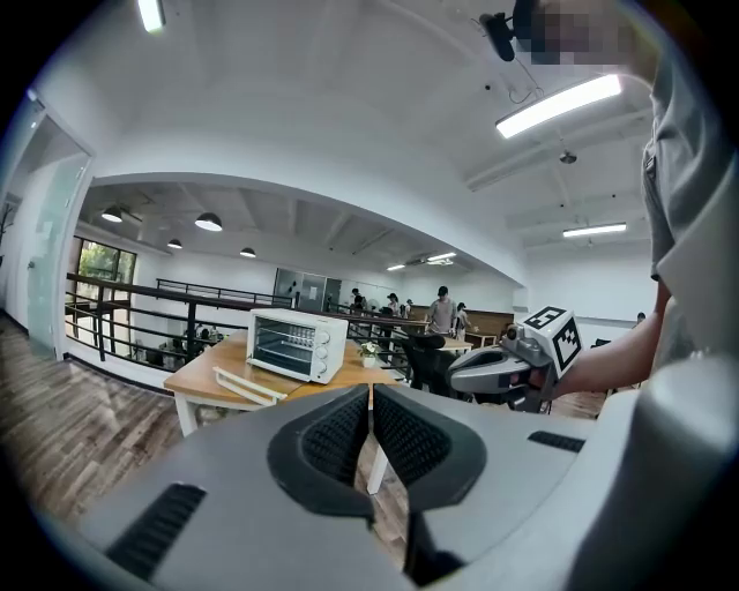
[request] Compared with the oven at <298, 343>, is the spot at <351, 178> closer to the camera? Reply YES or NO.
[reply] NO
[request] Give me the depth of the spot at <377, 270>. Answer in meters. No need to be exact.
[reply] It's roughly 5.62 m from the lens.
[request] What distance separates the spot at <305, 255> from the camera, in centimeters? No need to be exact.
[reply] It's roughly 541 cm from the lens.
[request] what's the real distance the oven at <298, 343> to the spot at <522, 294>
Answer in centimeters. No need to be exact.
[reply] It's about 485 cm.
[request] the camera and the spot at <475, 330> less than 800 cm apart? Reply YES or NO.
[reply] YES
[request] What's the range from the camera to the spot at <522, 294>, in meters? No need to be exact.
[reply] It's roughly 3.40 m from the lens.
